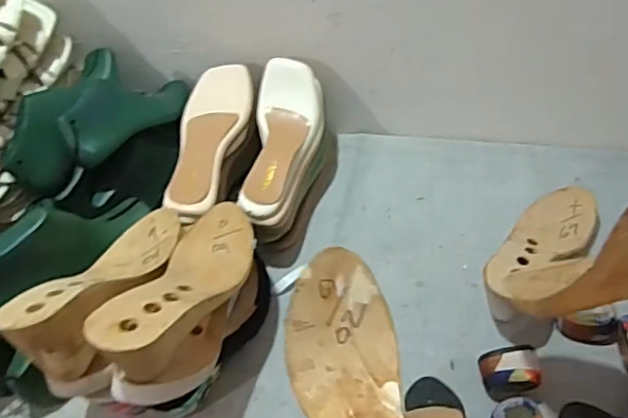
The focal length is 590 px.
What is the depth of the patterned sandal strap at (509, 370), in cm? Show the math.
Endpoints: (481, 380), (539, 364)
Real size ≈ 6.4 cm
Apparent size = √((539 − 481)² + (380 − 364)²) = 60 px
Depth = focal length × real size / apparent size = 590 × 6.4 / 60 = 62.9 cm
